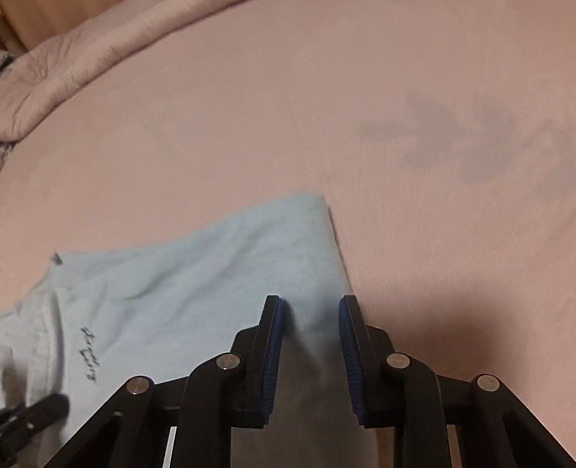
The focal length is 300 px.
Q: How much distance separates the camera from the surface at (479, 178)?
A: 130 mm.
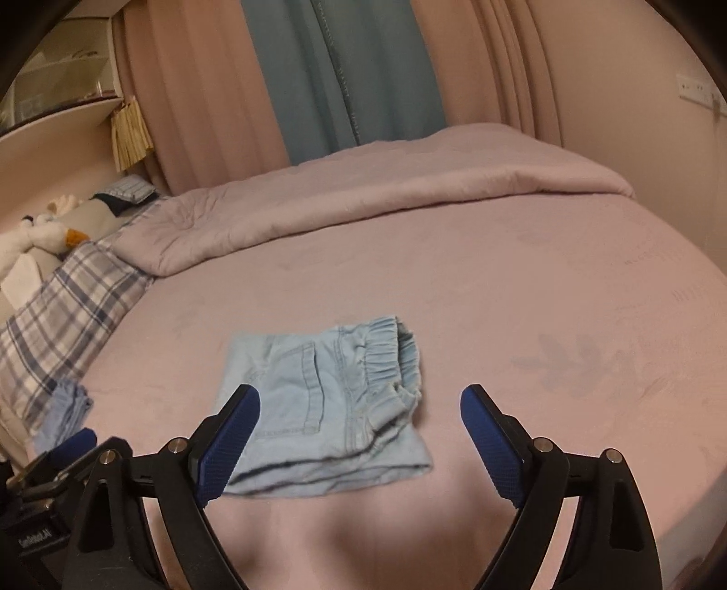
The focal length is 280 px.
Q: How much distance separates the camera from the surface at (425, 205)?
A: 593 mm.
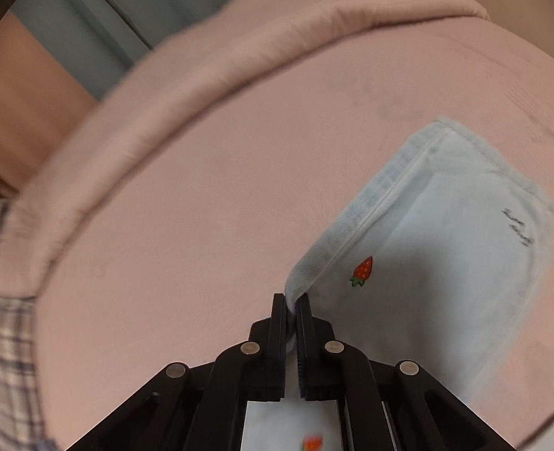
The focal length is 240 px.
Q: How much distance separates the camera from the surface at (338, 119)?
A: 166 mm.
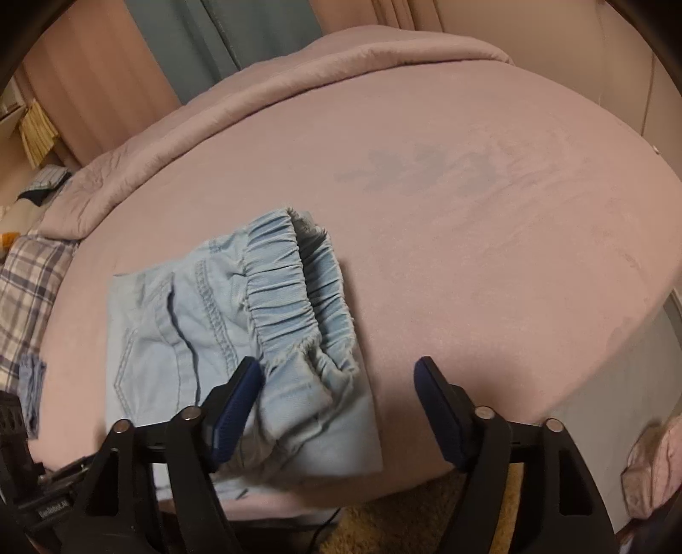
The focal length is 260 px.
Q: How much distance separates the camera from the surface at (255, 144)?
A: 356 mm.
